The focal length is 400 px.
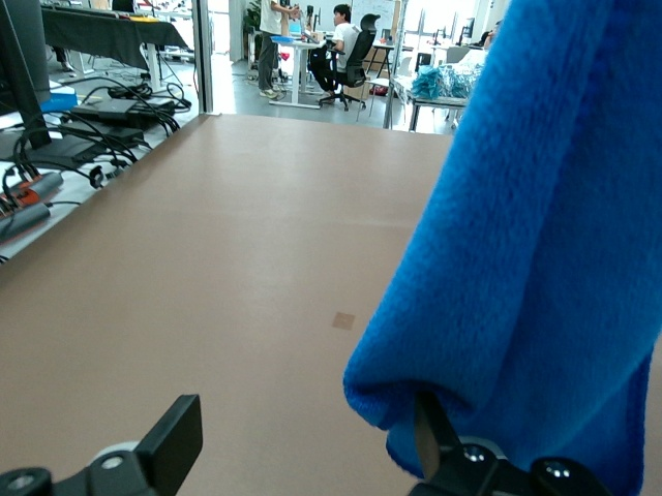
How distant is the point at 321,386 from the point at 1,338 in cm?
34.6

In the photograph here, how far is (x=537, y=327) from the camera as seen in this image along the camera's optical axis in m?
0.130

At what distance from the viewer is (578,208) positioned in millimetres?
113

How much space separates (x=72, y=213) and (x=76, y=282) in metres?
0.224

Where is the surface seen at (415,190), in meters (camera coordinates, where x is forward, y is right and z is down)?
(0.933, 0.189, -0.144)

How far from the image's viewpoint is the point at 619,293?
0.118 meters

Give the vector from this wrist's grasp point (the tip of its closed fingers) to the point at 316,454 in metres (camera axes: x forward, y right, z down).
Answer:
(0.182, -0.005, 0.113)

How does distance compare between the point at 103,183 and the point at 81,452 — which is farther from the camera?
the point at 103,183

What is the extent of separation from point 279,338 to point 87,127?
877 mm

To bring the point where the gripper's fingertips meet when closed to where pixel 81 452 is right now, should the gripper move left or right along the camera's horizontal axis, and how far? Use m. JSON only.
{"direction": "left", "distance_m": 0.198}

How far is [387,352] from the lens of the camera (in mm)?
131

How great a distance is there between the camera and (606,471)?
0.492 ft

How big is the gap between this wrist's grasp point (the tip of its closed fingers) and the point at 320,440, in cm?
22.1

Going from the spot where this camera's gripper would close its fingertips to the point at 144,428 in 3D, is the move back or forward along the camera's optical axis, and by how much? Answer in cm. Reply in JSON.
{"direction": "forward", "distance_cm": 18.7}

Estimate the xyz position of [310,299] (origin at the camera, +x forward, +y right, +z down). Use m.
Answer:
(0.538, -0.031, 0.062)

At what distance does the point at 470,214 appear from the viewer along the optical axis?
0.112 meters

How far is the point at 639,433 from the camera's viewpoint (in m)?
0.145

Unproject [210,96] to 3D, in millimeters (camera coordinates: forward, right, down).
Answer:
(1363, -423, -533)

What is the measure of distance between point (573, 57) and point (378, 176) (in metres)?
0.914

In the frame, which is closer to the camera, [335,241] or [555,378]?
[555,378]

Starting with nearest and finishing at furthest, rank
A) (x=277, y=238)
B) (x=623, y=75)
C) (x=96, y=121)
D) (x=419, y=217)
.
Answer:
1. (x=623, y=75)
2. (x=277, y=238)
3. (x=419, y=217)
4. (x=96, y=121)

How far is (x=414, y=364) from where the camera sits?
132mm

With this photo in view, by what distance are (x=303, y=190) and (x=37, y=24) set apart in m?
0.800

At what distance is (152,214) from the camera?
707 mm

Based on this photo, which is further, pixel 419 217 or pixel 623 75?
pixel 419 217

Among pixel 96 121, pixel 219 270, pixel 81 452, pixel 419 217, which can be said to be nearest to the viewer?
pixel 81 452

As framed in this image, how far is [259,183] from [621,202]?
823 mm
